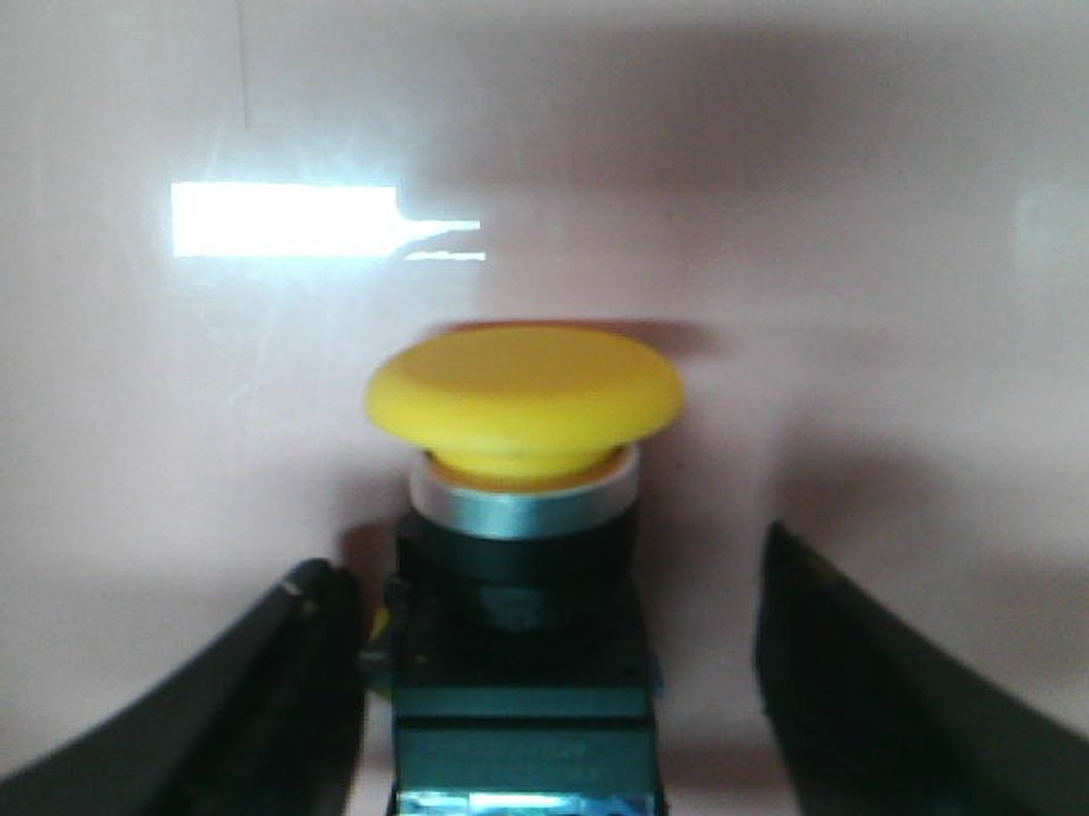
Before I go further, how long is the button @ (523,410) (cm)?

3.8 centimetres

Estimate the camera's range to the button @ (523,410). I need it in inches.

3.6 inches

